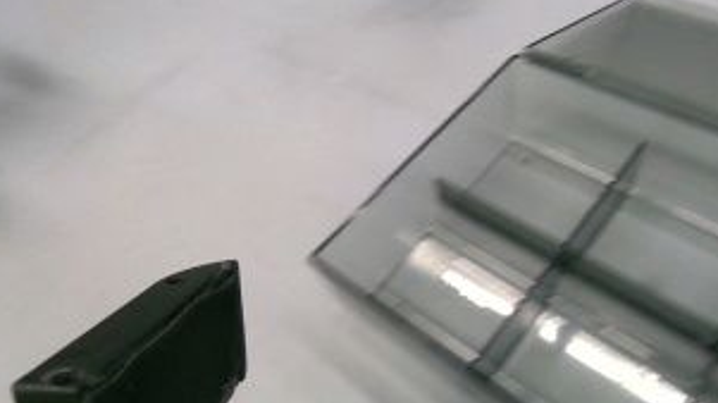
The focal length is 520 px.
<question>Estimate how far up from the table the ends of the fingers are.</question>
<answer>To bring its tips level with the table, the hand must descend 8.7 centimeters.</answer>
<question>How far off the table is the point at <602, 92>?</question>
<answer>The point at <602, 92> is 3.9 centimeters above the table.</answer>
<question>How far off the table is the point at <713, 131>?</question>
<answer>Measured up from the table, the point at <713, 131> is at 3.8 centimeters.</answer>
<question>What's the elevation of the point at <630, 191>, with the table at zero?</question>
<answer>Measured up from the table, the point at <630, 191> is at 0.0 centimeters.</answer>
